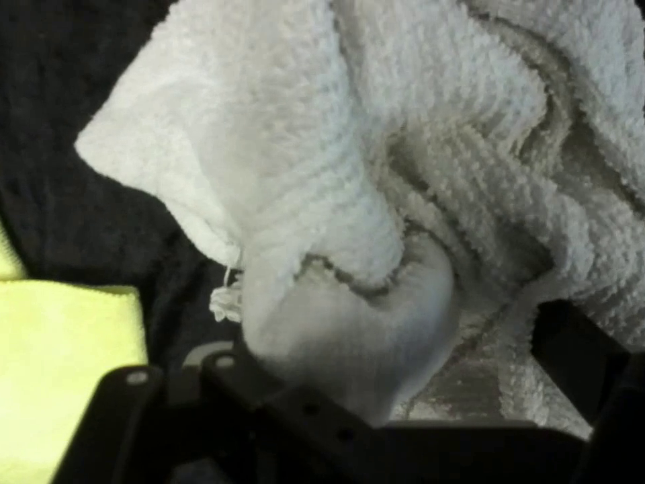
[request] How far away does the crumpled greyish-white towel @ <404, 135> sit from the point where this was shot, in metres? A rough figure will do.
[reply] The depth is 0.13 m.
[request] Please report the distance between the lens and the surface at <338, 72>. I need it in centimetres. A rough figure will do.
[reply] About 12 cm from the camera.
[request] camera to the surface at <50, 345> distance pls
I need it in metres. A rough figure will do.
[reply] The surface at <50, 345> sits about 0.22 m away.
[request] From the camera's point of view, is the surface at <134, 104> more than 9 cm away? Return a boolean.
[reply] true
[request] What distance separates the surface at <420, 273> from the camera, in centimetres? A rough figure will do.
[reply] About 13 cm from the camera.
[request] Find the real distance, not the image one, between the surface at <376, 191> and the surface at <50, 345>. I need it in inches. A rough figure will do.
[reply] Close to 7 in.
